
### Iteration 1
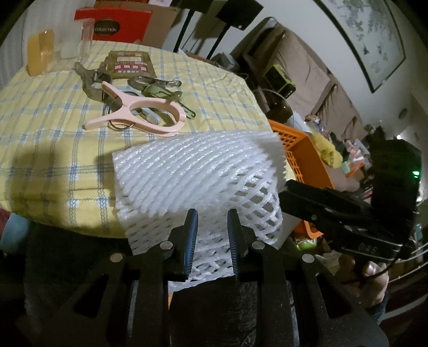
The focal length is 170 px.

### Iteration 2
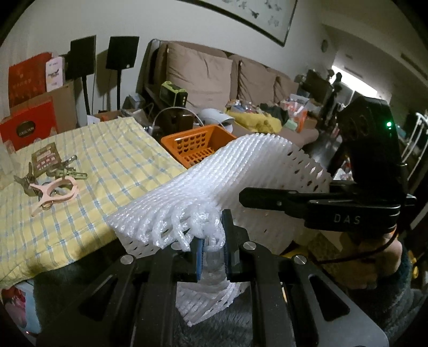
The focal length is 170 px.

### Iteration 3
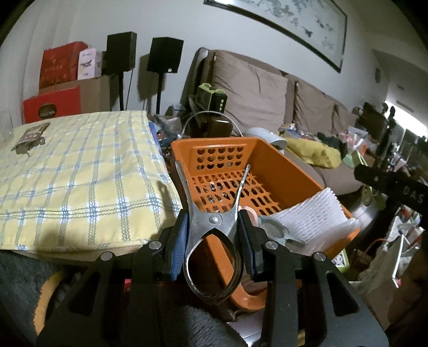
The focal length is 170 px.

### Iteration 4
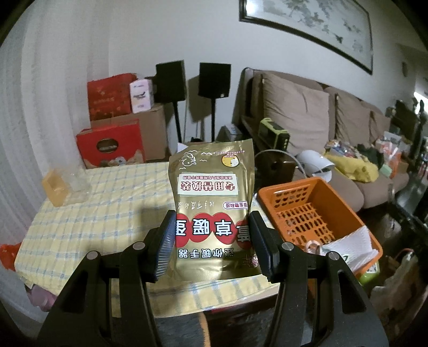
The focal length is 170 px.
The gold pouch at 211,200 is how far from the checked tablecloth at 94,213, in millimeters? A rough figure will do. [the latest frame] 314mm
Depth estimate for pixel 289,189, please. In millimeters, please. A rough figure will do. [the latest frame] 442mm
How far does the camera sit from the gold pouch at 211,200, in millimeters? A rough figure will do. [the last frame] 122mm
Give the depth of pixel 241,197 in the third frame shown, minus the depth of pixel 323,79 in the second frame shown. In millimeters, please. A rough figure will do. -1803mm
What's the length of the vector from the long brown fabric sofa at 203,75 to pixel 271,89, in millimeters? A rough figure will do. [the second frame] 859mm
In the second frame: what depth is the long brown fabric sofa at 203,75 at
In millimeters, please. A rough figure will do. 981mm
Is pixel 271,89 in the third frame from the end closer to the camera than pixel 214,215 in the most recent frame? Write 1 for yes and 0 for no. 0
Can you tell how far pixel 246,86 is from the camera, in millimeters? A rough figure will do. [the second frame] 1282mm
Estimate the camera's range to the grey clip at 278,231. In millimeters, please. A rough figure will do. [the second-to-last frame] 220mm
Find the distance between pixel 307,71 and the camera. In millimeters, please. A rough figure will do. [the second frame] 2229mm
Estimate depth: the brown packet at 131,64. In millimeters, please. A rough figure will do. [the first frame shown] 225mm
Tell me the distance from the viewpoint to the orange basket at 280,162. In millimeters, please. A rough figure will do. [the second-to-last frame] 346mm
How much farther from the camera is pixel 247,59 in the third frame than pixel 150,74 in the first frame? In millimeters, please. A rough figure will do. 660mm
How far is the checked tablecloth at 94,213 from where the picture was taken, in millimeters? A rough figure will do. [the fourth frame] 285mm
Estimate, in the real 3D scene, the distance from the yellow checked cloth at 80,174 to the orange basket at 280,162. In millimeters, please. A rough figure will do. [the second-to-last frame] 365mm
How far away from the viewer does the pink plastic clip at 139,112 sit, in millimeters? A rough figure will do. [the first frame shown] 179mm
